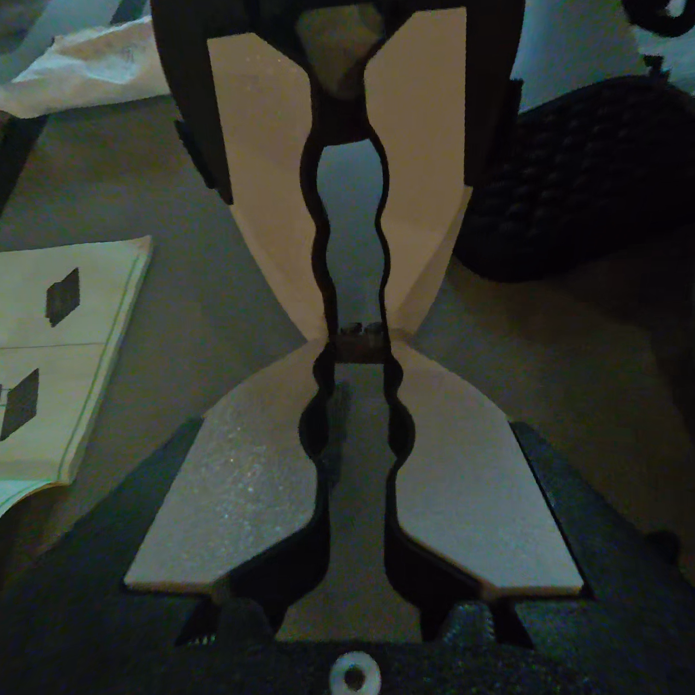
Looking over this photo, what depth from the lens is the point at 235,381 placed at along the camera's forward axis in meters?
0.290

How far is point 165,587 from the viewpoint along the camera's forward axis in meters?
0.061

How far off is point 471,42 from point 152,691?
142mm

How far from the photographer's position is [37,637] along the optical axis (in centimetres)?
5.5

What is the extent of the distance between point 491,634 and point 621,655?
0.053ft

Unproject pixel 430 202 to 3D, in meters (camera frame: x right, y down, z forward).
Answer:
(0.023, -0.039, 0.125)

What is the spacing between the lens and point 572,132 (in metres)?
0.299

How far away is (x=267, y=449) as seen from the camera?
85 mm

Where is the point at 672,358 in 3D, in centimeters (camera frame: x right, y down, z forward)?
(17.7, 0.8, 23.3)

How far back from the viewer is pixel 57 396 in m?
0.313

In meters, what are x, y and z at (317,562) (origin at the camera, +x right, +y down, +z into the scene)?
(-0.005, 0.038, 0.074)

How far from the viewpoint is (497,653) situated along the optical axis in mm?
48

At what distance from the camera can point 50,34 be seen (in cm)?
70.2

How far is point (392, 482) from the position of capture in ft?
0.254
